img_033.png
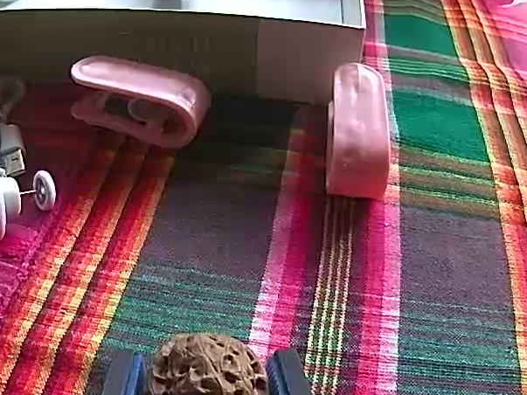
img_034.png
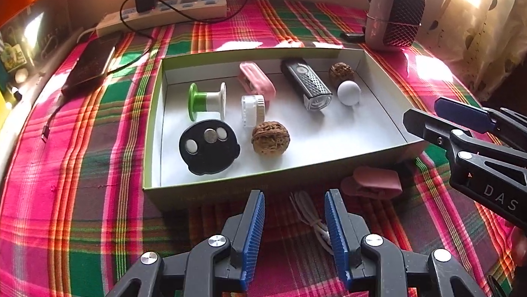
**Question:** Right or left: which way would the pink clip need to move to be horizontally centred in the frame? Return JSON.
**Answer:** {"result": "left"}

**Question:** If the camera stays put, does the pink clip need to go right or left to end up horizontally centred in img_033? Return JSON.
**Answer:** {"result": "right"}

